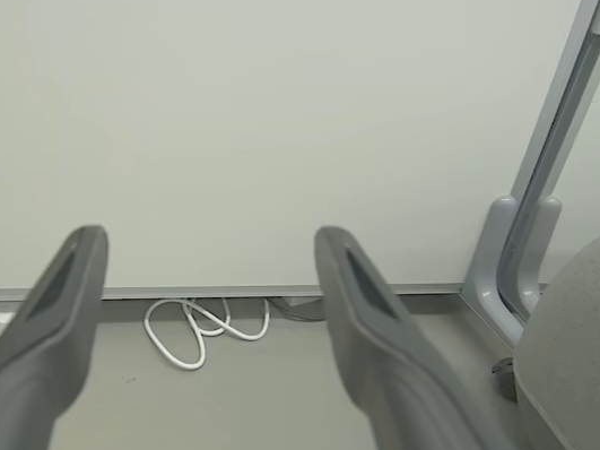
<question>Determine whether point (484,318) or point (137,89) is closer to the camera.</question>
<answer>Point (137,89) is nearer the lens.</answer>
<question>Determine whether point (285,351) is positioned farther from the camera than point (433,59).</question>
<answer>Yes.</answer>
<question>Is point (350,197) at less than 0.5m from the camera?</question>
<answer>No.</answer>
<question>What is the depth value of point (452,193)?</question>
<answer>Approximately 0.850m.</answer>
